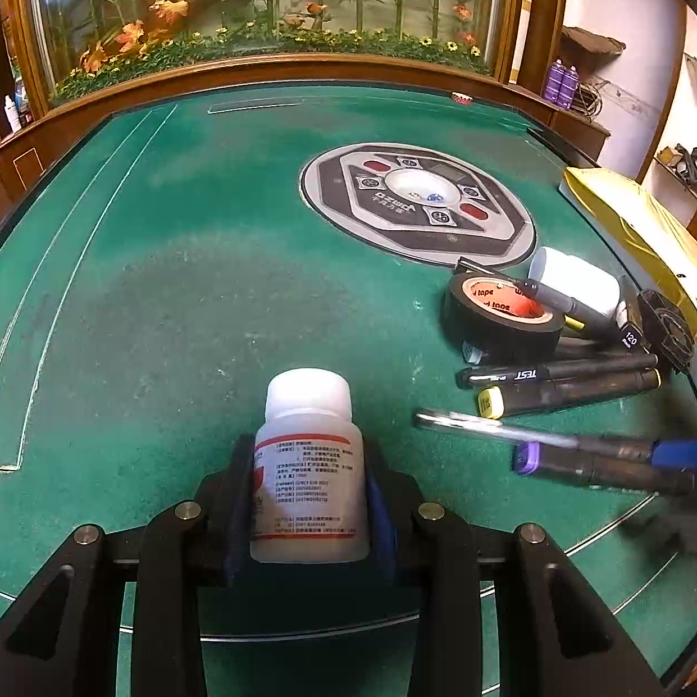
### What width must the gripper clear to close on the white pill bottle? [inches]
1.3 inches

### Tell me the distance between the camera and the silver pen. [inches]
5.1 inches

### Which is farther away in this picture, the round control panel or the green felt table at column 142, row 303?
the round control panel

### How far does the white pill bottle lie from the point of view of this shot? [inches]
3.5 inches

